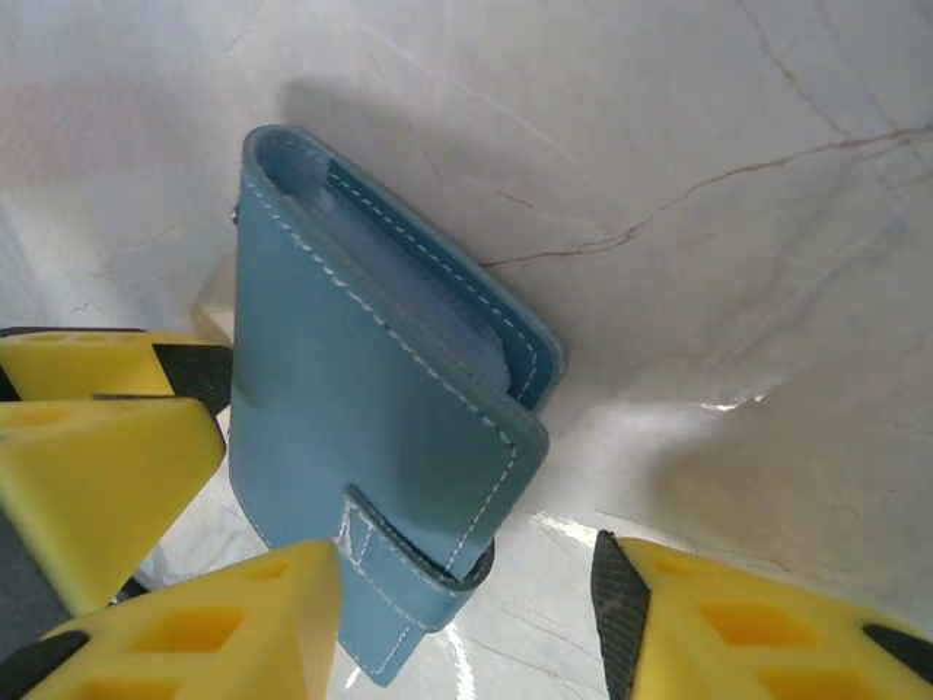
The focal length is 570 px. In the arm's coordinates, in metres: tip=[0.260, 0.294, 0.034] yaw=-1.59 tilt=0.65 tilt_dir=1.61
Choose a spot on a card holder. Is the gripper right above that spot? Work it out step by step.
Card holder: at (397, 378)
Where the gripper would land: (468, 568)
Error right in the image: about -0.013 m
Error up in the image: about 0.032 m
Image right, in the arm's axes = (cos(yaw), sin(yaw)) = (cos(-1.59), sin(-1.59)) = (-0.019, -1.000)
Image up, in the arm's axes = (-sin(yaw), cos(yaw)) = (1.000, -0.019)
Move = error right * image right + error up * image up = -0.013 * (-0.019, -1.000) + 0.032 * (1.000, -0.019) = (0.032, 0.012) m
Goal = tip + move = (0.260, 0.294) + (0.032, 0.012) = (0.292, 0.306) m
Distance to move = sqrt(0.032^2 + 0.012^2) = 0.034 m
Lined up (within 0.02 m)? 0.034 >= 0.02, so no
